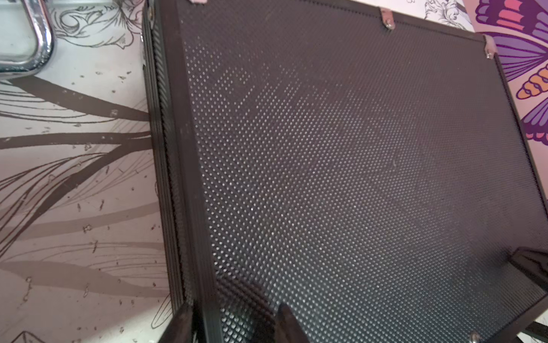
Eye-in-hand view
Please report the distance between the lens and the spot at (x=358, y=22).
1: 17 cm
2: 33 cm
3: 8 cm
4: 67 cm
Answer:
1: 17 cm
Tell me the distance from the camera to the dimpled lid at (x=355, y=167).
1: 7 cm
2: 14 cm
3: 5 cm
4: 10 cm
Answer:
2: 14 cm
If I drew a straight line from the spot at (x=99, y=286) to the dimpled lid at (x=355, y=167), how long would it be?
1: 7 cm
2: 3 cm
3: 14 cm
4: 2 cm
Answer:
3: 14 cm
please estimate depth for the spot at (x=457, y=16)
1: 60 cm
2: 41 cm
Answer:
2: 41 cm
